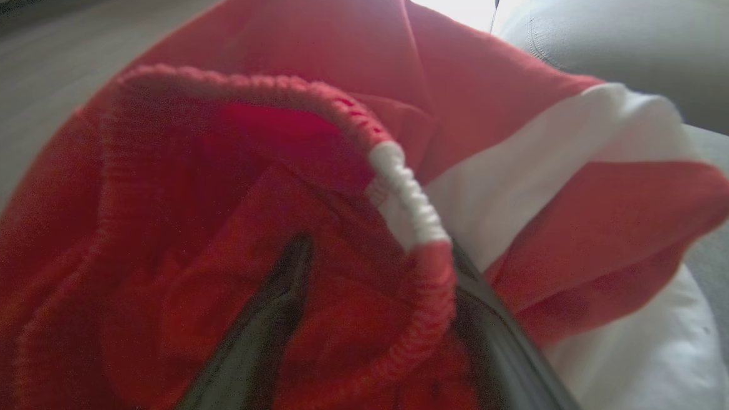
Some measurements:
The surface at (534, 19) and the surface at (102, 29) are 166.9 cm apart.
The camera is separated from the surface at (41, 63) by 109.1 cm.
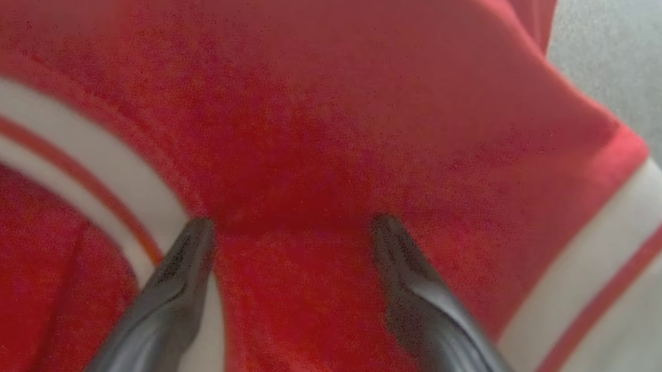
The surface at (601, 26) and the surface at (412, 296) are 16.6 cm apart.
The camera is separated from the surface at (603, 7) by 18.8 cm.
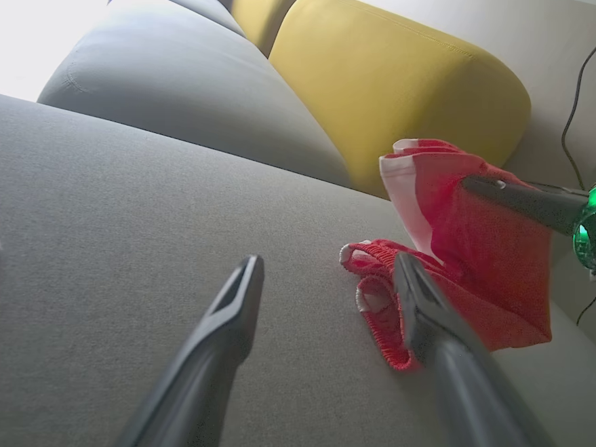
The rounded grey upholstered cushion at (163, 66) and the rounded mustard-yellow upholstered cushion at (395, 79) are 48.4 cm apart.
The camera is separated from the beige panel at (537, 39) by 77.2 cm.
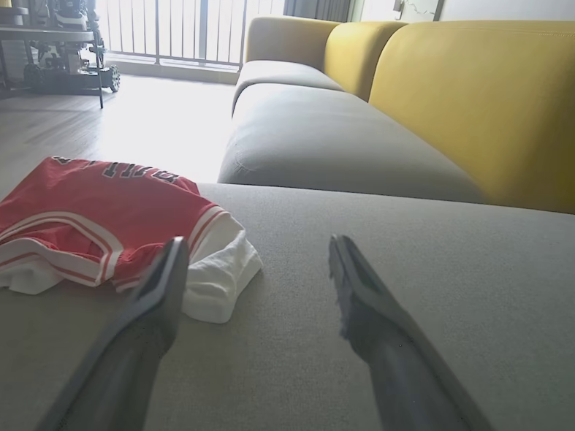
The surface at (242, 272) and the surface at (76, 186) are 20.3 cm apart.
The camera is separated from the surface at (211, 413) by 22.3 cm.
